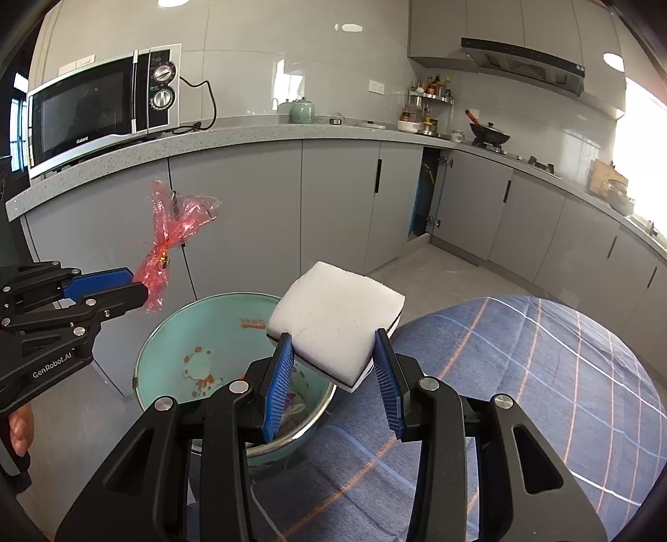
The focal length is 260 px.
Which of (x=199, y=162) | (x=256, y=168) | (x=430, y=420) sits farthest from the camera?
(x=256, y=168)

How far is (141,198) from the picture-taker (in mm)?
453

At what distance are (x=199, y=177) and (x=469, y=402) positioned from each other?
653 millimetres

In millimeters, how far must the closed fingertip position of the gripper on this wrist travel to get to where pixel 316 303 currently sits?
23

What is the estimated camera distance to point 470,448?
149 mm

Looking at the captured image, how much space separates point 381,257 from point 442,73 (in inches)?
72.08

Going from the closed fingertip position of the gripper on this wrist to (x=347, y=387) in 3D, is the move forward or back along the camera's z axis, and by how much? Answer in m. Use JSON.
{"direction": "back", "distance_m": 0.018}

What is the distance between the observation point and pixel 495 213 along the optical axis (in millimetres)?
1382

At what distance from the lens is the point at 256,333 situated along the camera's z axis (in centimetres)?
35.6

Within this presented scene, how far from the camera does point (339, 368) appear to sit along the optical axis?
0.356 feet

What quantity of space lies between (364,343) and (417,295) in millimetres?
1286

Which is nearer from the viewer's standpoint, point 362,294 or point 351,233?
point 362,294

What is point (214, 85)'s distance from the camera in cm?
84.7

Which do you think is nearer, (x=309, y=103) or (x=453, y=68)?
(x=309, y=103)

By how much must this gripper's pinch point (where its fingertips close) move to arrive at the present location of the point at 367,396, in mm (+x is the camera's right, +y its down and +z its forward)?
(31, 66, 67)

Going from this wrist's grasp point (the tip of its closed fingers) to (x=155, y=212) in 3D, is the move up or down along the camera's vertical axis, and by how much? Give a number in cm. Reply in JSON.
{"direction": "up", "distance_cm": 9.1}

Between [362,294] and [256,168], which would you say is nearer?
[362,294]

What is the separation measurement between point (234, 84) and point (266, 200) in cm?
74.8

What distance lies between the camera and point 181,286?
632 mm

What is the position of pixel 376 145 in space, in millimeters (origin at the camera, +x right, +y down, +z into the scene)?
(187, -507, 925)

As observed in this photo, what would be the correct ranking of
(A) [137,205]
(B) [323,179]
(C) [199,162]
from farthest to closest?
1. (B) [323,179]
2. (C) [199,162]
3. (A) [137,205]

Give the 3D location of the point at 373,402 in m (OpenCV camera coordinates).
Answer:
(0.036, 0.105, 0.190)

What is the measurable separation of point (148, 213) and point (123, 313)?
19.39 inches

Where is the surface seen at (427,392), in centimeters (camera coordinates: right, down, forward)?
(3.1, 3.8, 7.1)

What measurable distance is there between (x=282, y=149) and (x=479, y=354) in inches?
26.70

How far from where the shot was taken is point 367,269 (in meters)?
1.319

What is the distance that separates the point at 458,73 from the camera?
149.4 centimetres
